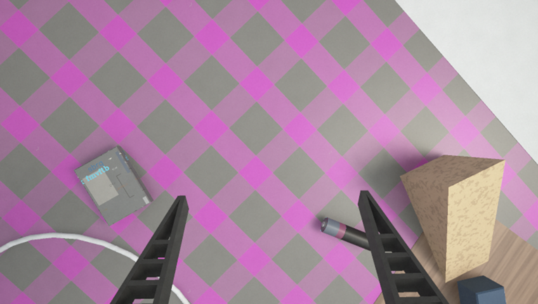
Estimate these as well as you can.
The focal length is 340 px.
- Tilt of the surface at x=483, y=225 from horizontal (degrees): 33°
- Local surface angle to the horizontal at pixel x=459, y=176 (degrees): 90°
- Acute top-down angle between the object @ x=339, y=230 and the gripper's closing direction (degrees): 24°
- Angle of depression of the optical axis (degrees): 84°
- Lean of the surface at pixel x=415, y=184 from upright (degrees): 0°
